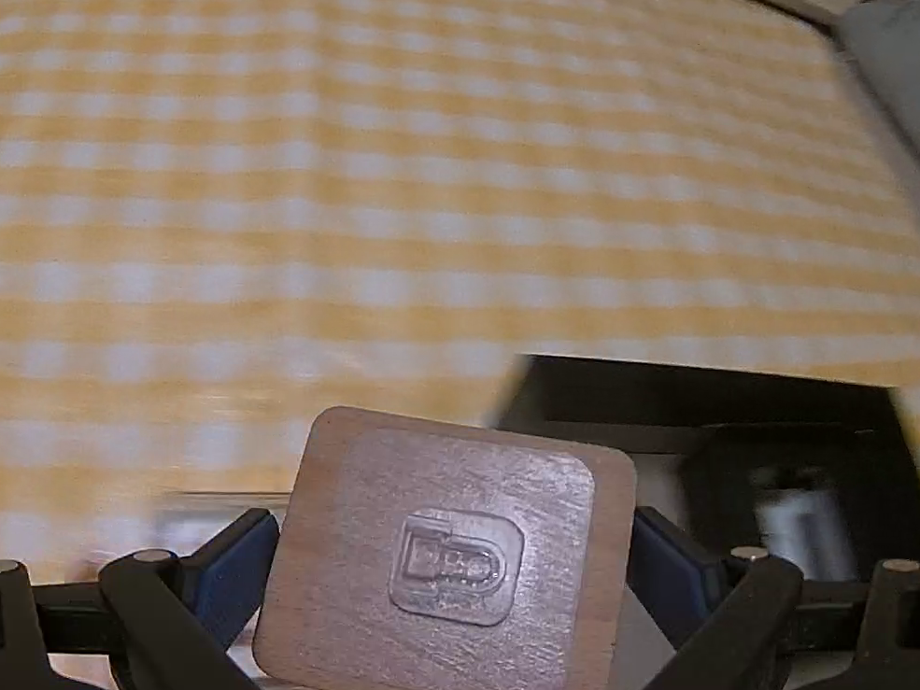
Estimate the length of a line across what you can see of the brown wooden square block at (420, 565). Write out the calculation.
Real size ≈ 6.2 cm
Edges: (279, 544), (620, 596)
Size in the image = sqrt((620 - 279)^2 + (596 - 544)^2) = 345 px
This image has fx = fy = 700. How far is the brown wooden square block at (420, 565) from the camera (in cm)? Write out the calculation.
Depth = focal length * real size / size in the image = 700 * 6.2 / 345 = 12.6 cm
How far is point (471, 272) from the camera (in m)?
0.348
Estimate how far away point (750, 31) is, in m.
0.554
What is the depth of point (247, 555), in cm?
12.3
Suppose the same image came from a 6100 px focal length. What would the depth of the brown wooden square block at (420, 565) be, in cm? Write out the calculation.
Depth = focal length * real size / size in the image = 6100 * 6.2 / 345 = 109.6 cm
